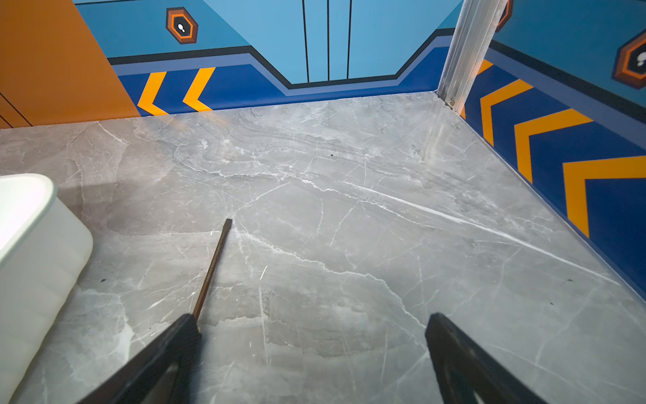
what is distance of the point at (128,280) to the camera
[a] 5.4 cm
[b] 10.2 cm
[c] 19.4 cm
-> [c] 19.4 cm
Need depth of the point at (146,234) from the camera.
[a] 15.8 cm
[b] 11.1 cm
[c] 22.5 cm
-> [c] 22.5 cm
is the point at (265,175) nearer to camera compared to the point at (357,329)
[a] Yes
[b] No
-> [b] No
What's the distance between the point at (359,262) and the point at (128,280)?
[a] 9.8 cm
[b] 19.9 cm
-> [b] 19.9 cm
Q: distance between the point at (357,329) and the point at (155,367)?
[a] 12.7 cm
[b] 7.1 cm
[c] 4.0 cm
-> [a] 12.7 cm
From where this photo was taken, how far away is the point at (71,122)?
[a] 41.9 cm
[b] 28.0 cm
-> [a] 41.9 cm
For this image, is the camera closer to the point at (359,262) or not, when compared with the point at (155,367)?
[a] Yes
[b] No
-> [b] No
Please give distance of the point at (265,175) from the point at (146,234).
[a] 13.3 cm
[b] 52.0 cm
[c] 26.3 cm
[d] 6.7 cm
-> [a] 13.3 cm
